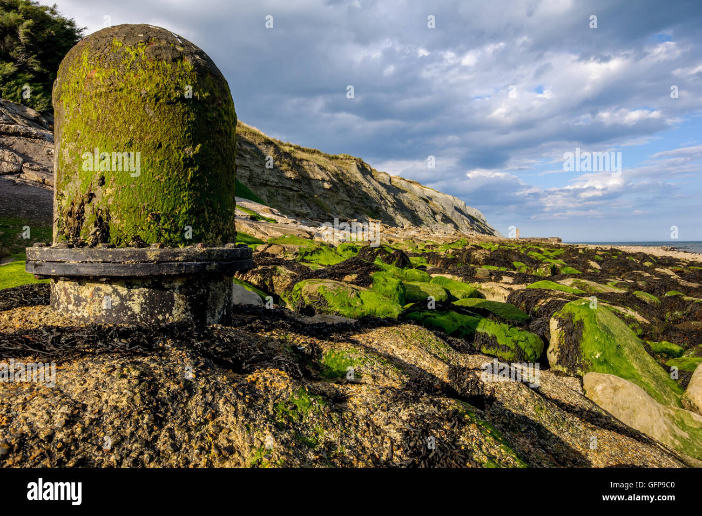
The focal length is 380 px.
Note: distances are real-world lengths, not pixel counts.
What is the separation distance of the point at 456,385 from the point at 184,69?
370 cm

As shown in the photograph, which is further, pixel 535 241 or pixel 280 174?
pixel 535 241

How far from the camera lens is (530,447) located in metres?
3.15

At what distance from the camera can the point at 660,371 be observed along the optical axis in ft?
18.7

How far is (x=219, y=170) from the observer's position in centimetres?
341

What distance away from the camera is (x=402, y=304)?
676 cm

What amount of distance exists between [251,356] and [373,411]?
1025mm

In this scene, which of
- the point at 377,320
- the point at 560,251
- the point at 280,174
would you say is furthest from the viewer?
the point at 280,174

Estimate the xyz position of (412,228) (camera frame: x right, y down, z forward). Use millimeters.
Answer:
(6617, -3207, 40969)

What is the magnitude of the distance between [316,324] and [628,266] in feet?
64.5

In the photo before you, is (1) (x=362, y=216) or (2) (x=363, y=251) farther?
(1) (x=362, y=216)

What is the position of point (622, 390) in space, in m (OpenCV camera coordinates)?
(3.26, 1.59, 4.60)

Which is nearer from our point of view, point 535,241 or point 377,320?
point 377,320

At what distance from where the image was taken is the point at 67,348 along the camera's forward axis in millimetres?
2545

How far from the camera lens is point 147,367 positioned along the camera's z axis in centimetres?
242

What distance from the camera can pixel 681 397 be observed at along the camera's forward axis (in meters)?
5.27

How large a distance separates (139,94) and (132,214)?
941 millimetres

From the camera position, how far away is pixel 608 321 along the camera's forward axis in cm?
602

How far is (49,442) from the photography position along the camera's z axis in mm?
1813

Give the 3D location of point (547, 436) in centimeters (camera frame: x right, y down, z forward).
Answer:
(175, 159, 341)

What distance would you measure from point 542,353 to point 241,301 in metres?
4.75

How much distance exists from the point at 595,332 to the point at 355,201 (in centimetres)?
3507

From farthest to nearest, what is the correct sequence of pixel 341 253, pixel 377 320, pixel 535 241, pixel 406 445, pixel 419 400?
pixel 535 241 > pixel 341 253 > pixel 377 320 > pixel 419 400 > pixel 406 445
